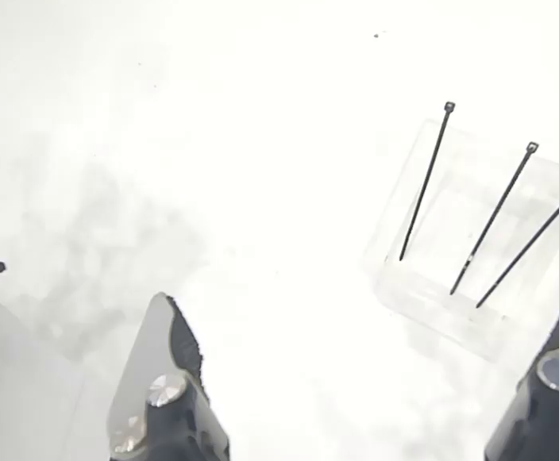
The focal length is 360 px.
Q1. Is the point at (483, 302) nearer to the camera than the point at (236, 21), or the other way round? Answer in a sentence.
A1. Between the point at (236, 21) and the point at (483, 302), the lens is nearest to the point at (483, 302).

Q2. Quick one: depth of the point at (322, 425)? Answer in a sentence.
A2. The point at (322, 425) appears at a camera distance of 25.5 centimetres.

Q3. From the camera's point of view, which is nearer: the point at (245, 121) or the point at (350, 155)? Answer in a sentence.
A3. Checking the point at (245, 121) against the point at (350, 155), the one with less depth is the point at (350, 155).

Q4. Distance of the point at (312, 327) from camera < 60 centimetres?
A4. Yes

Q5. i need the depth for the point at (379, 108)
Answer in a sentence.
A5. From where the picture was taken, the point at (379, 108) is about 25.0 centimetres away.

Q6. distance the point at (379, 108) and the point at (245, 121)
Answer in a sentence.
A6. A string stretched from the point at (379, 108) to the point at (245, 121) would measure 11.4 centimetres.

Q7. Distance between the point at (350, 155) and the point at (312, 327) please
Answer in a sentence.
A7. Measured in 3D, the distance from the point at (350, 155) to the point at (312, 327) is 13.2 centimetres.

